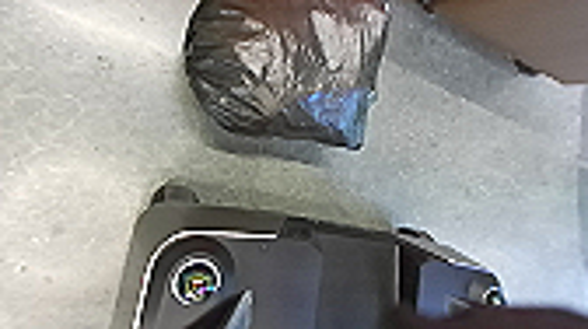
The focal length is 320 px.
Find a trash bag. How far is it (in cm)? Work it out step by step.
Position in the image: (281, 71)
Edges: (188, 50), (376, 76)
Apparent size = sqrt((376 - 188)^2 + (76 - 50)^2) = 190 px
Actual size: about 31.4 cm
Distance = focal length * actual size / apparent size = 320 * 31.4 / 190 = 52.9 cm
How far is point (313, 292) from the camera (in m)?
0.446
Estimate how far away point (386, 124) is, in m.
0.852
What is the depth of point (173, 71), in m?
0.625
